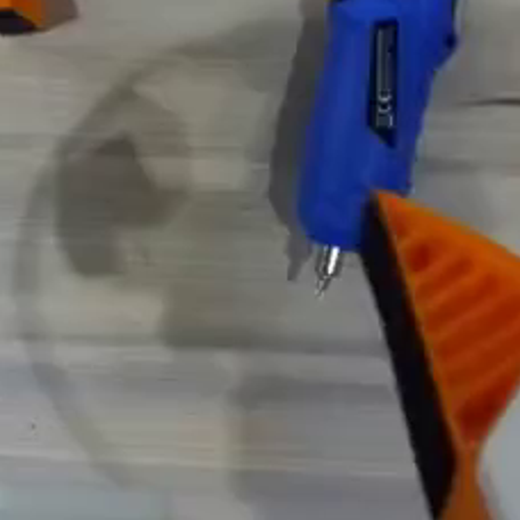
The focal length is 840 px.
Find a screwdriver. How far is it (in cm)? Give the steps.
Location: (388, 7)
Opposite edges: (326, 12), (454, 38)
Apparent size = sqrt((454 - 326)^2 + (38 - 12)^2) = 131 px
Physical size ≈ 5.4 cm
Depth = focal length * physical size / apparent size = 840 * 5.4 / 131 = 34.6 cm
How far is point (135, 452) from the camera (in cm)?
39.5
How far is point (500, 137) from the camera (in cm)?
38.1
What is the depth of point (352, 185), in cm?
34.0
